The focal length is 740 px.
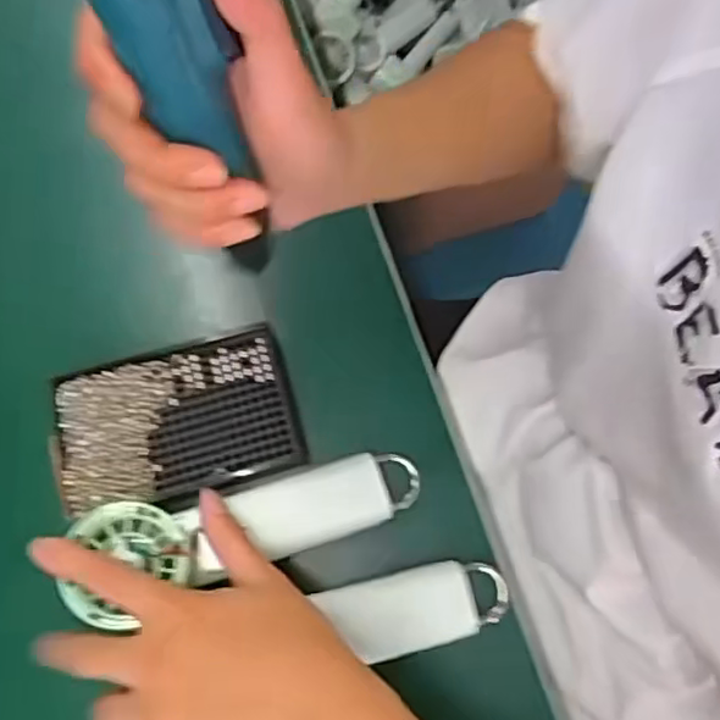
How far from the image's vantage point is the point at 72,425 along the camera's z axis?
43.7 cm

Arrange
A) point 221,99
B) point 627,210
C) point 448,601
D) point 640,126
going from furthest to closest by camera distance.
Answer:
point 448,601 → point 627,210 → point 640,126 → point 221,99

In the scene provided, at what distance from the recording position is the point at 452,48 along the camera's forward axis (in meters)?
1.024

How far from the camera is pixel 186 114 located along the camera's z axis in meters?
0.271

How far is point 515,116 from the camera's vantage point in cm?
40.4

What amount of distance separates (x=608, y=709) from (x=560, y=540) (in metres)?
0.115

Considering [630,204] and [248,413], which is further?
[248,413]

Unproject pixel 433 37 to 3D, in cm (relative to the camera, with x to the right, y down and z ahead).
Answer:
(10.2, -44.6, 102.1)

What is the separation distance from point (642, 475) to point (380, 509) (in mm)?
154

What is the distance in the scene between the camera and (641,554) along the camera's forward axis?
44.9 centimetres

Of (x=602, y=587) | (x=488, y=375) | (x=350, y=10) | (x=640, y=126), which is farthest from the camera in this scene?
(x=350, y=10)

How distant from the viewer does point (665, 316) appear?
0.373 meters

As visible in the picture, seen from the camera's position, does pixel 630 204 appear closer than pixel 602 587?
Yes

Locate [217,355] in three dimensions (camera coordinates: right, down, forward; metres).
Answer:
(-0.088, -0.003, 0.458)

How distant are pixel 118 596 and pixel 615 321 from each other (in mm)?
299

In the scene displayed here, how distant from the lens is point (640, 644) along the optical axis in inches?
19.47

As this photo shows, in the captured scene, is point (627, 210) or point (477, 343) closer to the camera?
point (627, 210)

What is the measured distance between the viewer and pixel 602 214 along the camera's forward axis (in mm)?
396

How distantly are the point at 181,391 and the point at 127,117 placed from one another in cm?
21.6

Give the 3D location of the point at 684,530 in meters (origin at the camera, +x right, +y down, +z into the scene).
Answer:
(0.174, 0.092, 0.398)

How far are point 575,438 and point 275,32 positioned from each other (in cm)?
34.3

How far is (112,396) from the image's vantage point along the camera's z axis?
443 mm

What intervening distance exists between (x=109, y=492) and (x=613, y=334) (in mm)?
305
